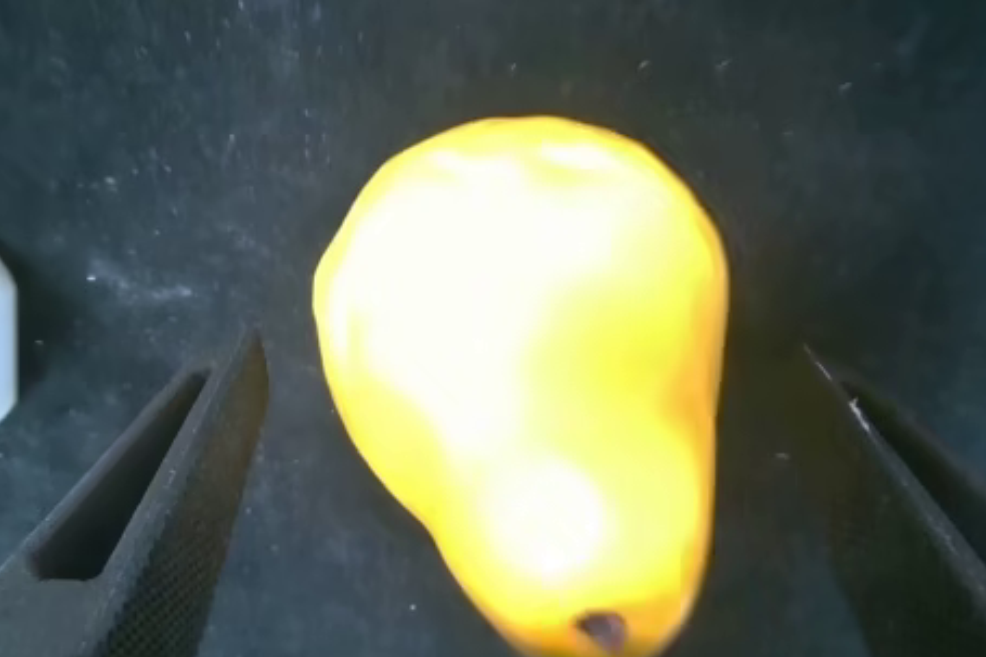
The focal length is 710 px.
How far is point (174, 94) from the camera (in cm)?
12.9
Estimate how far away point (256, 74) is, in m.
0.128
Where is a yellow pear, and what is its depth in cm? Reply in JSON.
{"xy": [525, 371], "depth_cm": 8.2}
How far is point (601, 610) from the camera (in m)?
0.077
